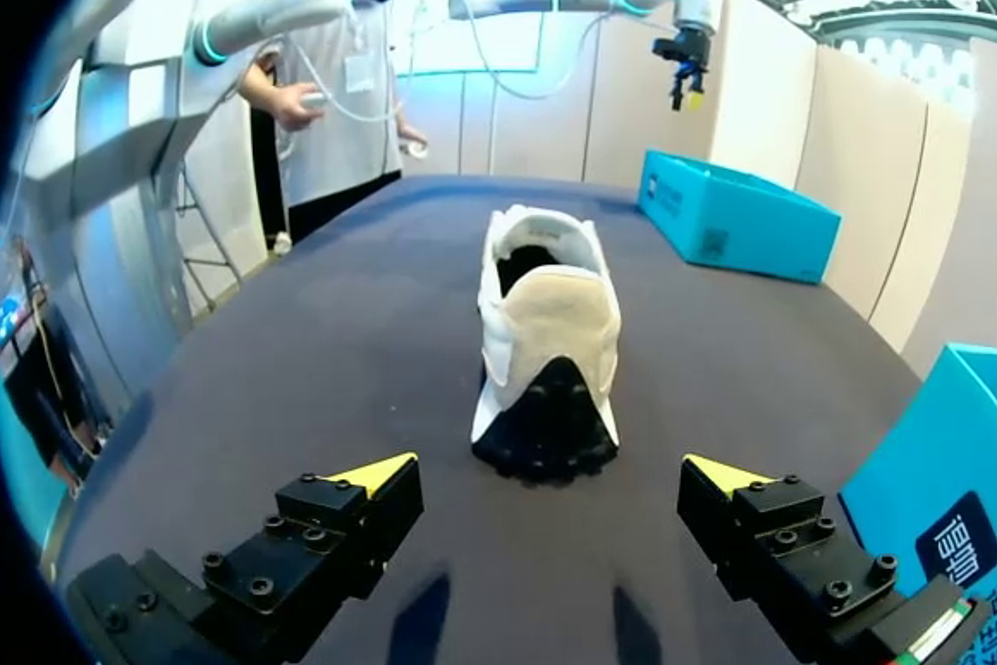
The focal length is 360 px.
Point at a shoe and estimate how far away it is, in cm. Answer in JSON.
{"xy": [545, 421], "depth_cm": 18.0}
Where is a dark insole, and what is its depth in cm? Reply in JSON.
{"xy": [525, 258], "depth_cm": 24.9}
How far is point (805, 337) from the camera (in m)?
0.381
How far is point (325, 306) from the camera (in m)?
0.341
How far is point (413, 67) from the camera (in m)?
1.473
